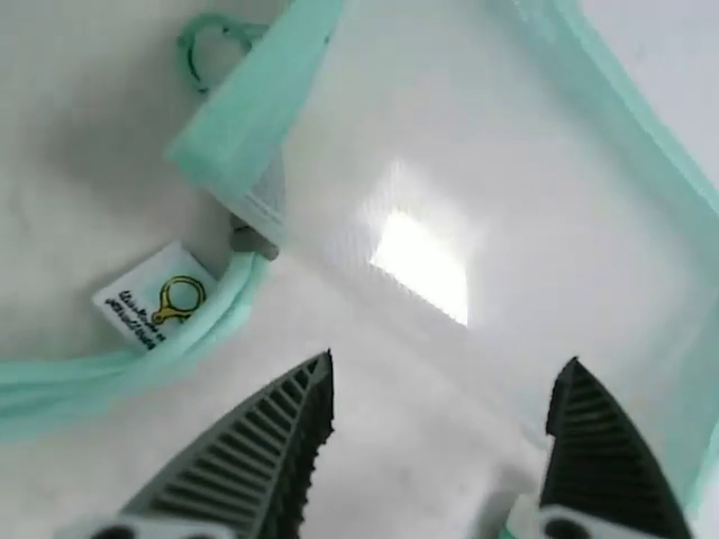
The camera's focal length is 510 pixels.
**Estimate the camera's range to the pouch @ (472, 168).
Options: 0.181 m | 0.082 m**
0.181 m

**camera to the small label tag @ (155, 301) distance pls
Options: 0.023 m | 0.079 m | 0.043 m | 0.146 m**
0.146 m

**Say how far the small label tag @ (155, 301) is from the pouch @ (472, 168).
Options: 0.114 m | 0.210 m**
0.114 m

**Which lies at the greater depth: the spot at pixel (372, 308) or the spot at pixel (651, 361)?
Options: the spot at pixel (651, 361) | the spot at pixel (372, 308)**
the spot at pixel (651, 361)

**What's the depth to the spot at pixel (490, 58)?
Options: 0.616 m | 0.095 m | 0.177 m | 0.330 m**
0.177 m

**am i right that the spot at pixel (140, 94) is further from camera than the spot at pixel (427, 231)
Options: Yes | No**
No

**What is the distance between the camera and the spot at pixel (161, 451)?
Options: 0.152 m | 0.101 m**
0.152 m

